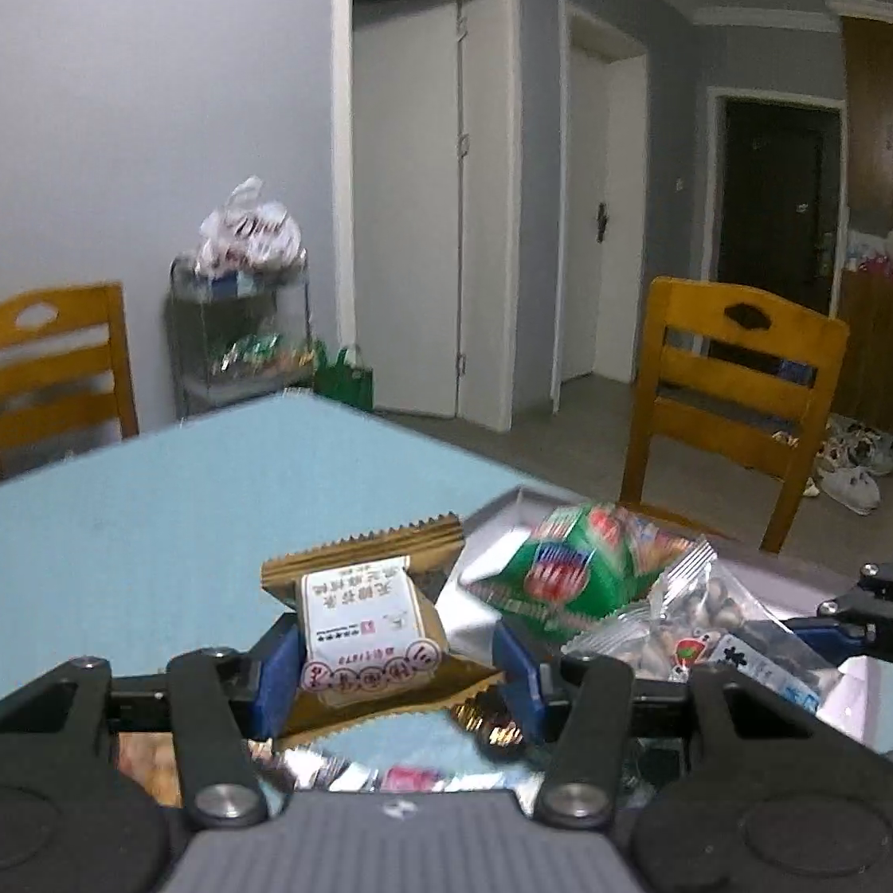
Q: How wide is the white label at (362, 620), for grasping purposes? Report lengths in inches.
A: 1.1
Q: How far from the camera would you say the white label at (362, 620) is? Report lengths in inches.
A: 5.6
